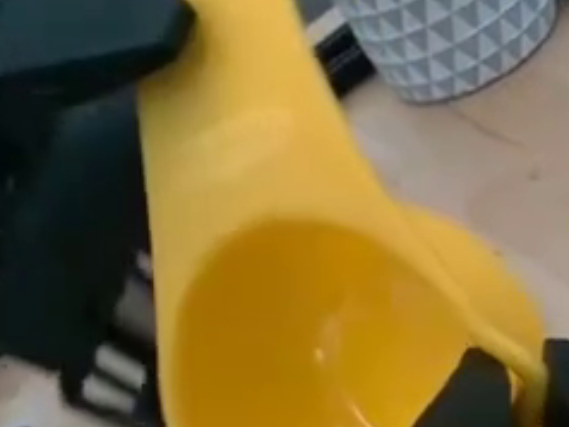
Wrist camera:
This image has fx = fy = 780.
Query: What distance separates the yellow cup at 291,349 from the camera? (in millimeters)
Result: I'd estimate 131 millimeters.
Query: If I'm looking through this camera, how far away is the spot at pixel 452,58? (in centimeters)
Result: The camera is 46.1 centimeters from the spot at pixel 452,58.
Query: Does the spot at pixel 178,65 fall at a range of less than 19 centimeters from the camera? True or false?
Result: True
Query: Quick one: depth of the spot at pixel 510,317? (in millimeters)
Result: 105 millimeters.
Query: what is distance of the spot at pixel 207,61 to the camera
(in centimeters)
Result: Roughly 12.8 centimeters.
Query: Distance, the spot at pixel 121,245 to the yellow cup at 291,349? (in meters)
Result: It's about 0.057 meters.
